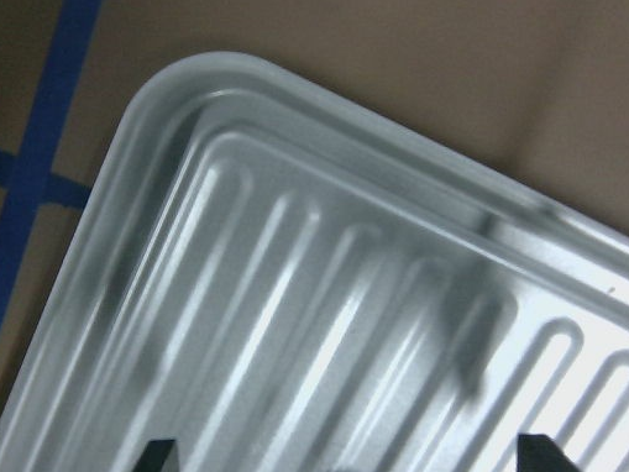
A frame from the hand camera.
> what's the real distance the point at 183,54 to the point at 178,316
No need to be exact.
~0.07 meters
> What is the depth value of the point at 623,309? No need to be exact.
I'd say 0.16 meters.
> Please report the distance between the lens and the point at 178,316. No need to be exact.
Roughly 0.16 meters from the viewpoint.
